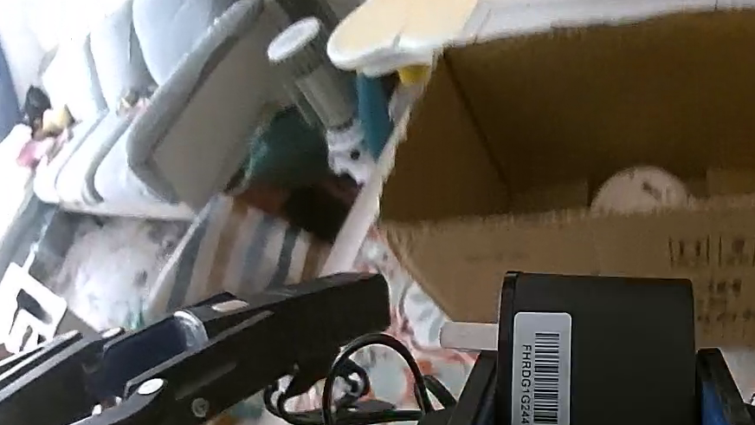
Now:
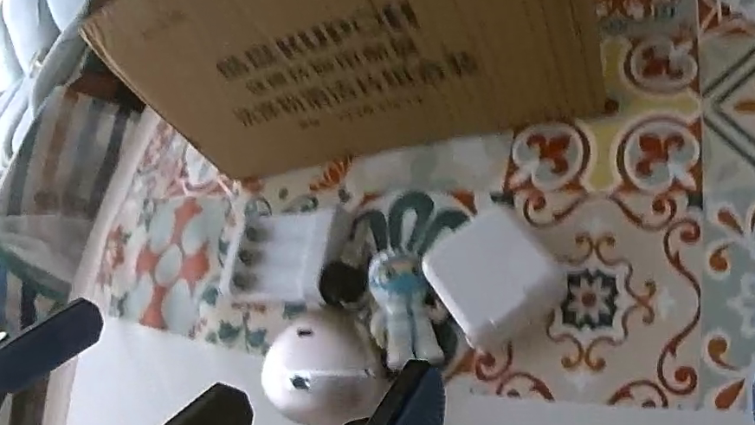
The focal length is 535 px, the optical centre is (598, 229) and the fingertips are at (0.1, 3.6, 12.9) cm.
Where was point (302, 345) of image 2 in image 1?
out of view
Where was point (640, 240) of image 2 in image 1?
out of view
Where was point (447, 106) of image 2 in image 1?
[723, 335]
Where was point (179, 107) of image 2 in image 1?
[482, 313]
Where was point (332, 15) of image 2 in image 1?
[671, 276]
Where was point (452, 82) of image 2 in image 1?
[737, 323]
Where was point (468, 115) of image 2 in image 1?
[736, 340]
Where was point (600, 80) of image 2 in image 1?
out of view
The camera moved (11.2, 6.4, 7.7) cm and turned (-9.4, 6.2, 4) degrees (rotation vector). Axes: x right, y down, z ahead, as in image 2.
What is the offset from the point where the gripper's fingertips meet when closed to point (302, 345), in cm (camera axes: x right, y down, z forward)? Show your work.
Match in image 1: out of view, so can't triangulate
Depth by eye ~ 19.4 cm
Right of the camera ~ -12.3 cm
Down from the camera ~ 4.8 cm
From the fingertips = (right, down, depth) - fingertips = (-12.3, 4.8, 19.4) - (0.1, 3.6, 12.9) = (-12.4, 1.2, 6.5) cm
If I closed now, would that point be between the fingertips? no
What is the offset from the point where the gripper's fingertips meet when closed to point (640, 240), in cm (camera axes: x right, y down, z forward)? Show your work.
Match in image 1: out of view, so can't triangulate
Depth by eye ~ 22.8 cm
Right of the camera = (x - centre x) * depth / focal length = (640 - 598) * 22.8 / 535 = 1.8 cm
Down from the camera = (y - centre y) * depth / focal length = (240 - 229) * 22.8 / 535 = 0.5 cm
From the fingertips = (right, down, depth) - fingertips = (1.8, 0.5, 22.8) - (0.1, 3.6, 12.9) = (1.7, -3.1, 9.9) cm
If I closed now, would that point be between the fingertips? no
